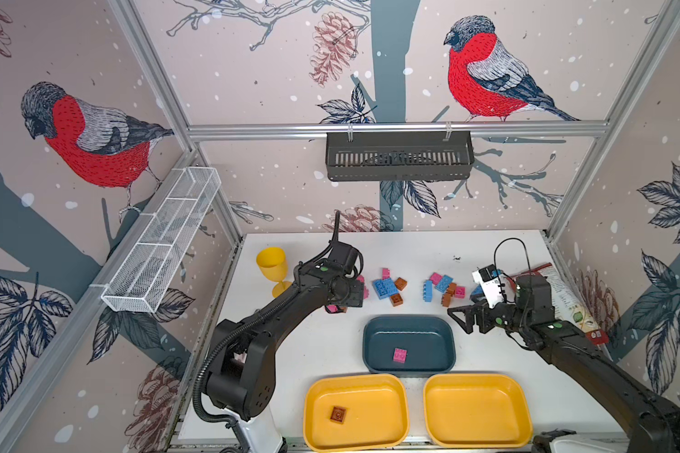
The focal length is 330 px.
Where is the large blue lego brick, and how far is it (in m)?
(385, 287), 1.072 m
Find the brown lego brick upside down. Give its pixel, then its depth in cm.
(337, 414), 81.2 cm
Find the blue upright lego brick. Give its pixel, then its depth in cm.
(428, 290), 106.2 cm
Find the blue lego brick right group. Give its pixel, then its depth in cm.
(445, 280), 110.6 cm
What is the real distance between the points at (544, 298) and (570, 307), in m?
0.42
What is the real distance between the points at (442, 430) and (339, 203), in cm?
79.9
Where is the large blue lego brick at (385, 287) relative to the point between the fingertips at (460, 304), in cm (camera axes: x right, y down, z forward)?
-18.7, -2.6, 22.8
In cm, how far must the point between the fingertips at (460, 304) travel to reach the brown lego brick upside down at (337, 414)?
40.8
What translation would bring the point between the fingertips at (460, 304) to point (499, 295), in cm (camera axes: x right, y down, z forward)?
6.5, -3.4, -9.6
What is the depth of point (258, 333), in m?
0.49
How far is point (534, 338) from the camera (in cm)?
62.2
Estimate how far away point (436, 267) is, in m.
1.15
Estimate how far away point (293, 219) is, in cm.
124.9
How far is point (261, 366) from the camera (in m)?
0.47
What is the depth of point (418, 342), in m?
0.96
